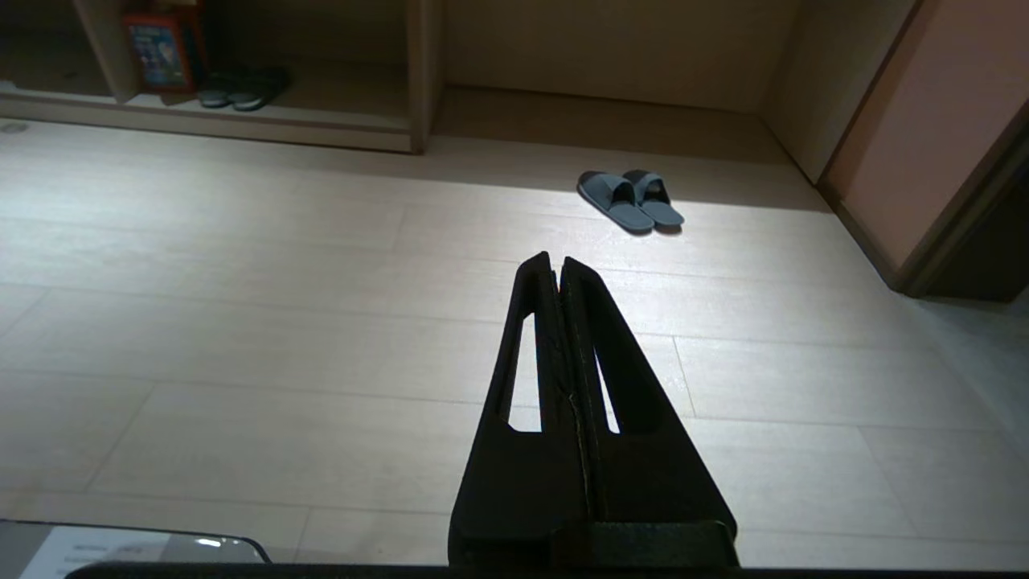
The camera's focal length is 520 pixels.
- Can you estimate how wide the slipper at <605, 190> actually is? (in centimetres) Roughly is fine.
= 10
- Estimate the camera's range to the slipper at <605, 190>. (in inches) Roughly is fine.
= 54
